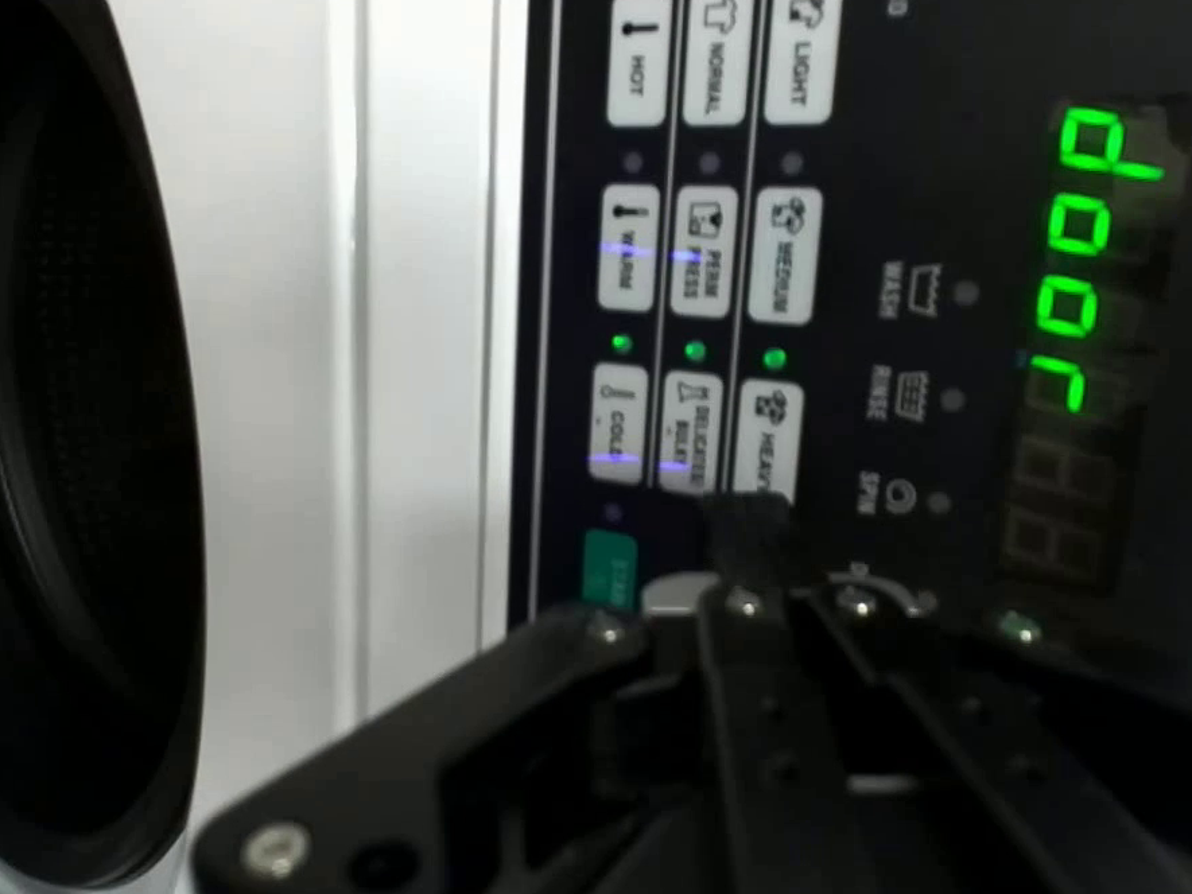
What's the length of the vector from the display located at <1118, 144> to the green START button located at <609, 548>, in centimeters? approximately 12.0cm
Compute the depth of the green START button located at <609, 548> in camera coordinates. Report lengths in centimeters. approximately 21.6cm
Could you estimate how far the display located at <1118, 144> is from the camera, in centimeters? approximately 15.7cm
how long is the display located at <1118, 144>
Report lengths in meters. approximately 0.079m
